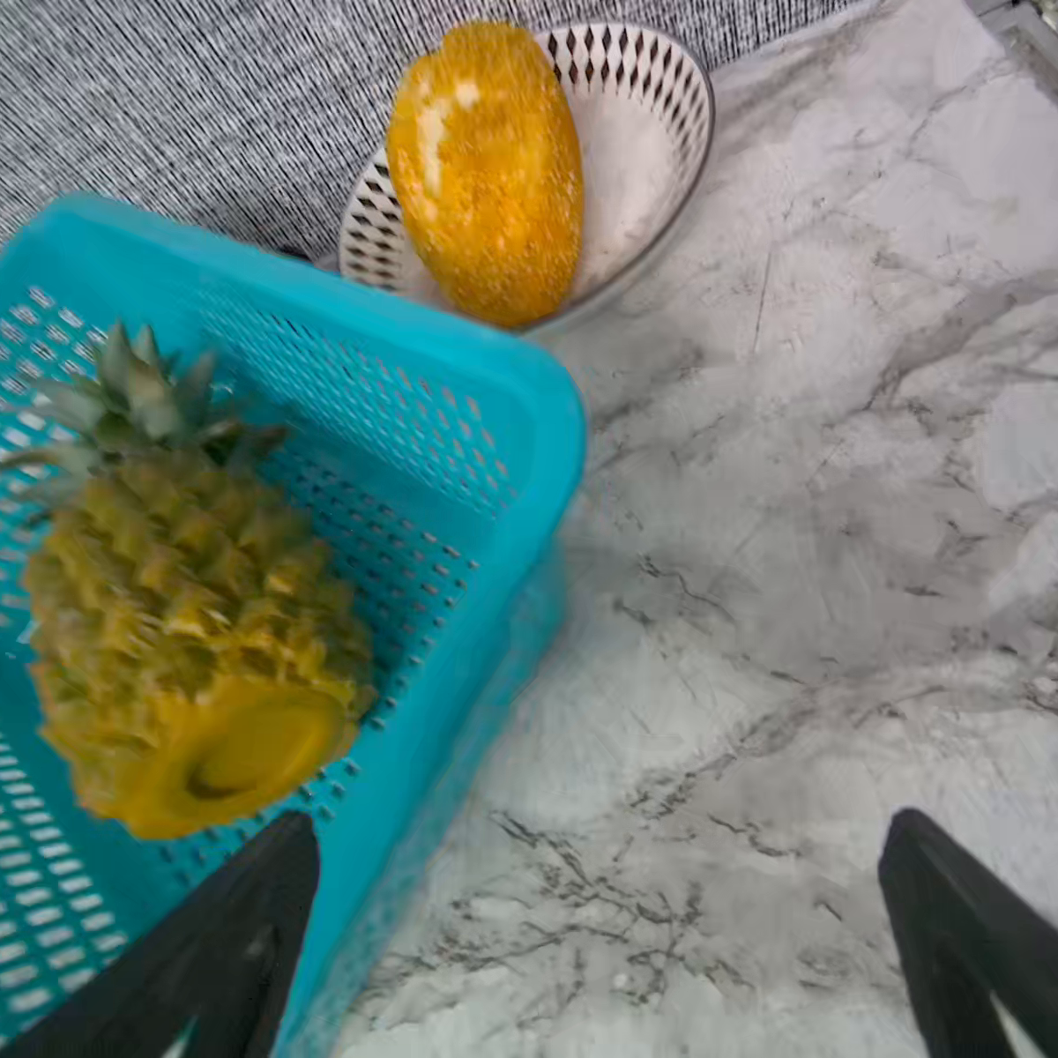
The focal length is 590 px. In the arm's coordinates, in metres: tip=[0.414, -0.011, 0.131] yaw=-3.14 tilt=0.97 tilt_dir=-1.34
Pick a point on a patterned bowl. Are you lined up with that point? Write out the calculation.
Patterned bowl: pixel (637, 85)
Where the gripper would land if lowered straight down: (711, 846)
Gap right in the picture ≈ -0.010 m
Gap up in the picture ≈ 0.332 m
Picture right, in the arm's axes = (cos(yaw), sin(yaw)) = (cos(-3.14), sin(-3.14)) = (-1.000, -0.002)
Picture up, in the arm's axes = (-sin(yaw), cos(yaw)) = (0.002, -1.000)
Move = gap right × picture right + gap up × picture up = -0.010 × (-1.000, -0.002) + 0.332 × (0.002, -1.000) = (0.011, -0.332) m
Target = tip + move = (0.414, -0.011) + (0.011, -0.332) = (0.425, -0.343) m
Length of the move = √(0.011² + (-0.332)²) = 0.332 m
Lined up (within 0.02 m)? 0.332 ≥ 0.02, so no
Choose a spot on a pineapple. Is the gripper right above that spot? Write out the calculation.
Pineapple: pixel (202, 641)
Where the gripper would land if lowered straight down: (711, 846)
Gap right in the picture ≈ -0.131 m
Gap up in the picture ≈ 0.047 m
Picture right, in the arm's axes = (cos(yaw), sin(yaw)) = (cos(-3.14), sin(-3.14)) = (-1.000, -0.002)
Picture up, in the arm's axes = (-sin(yaw), cos(yaw)) = (0.002, -1.000)
Move = gap right × picture right + gap up × picture up = -0.131 × (-1.000, -0.002) + 0.047 × (0.002, -1.000) = (0.131, -0.047) m
Target = tip + move = (0.414, -0.011) + (0.131, -0.047) = (0.545, -0.058) m
Length of the move = √(0.131² + (-0.047)²) = 0.139 m
Lined up (within 0.02 m)? 0.139 ≥ 0.02, so no
